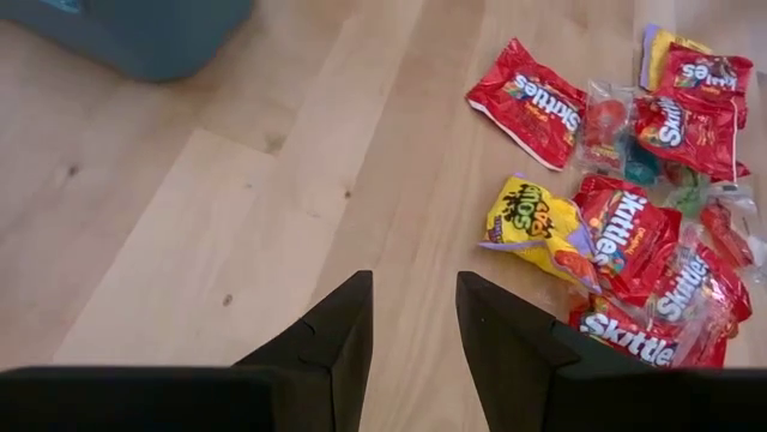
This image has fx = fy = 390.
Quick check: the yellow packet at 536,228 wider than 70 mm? No.
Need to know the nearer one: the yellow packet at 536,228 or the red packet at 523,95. The yellow packet.
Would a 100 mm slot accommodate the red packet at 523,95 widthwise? Yes.
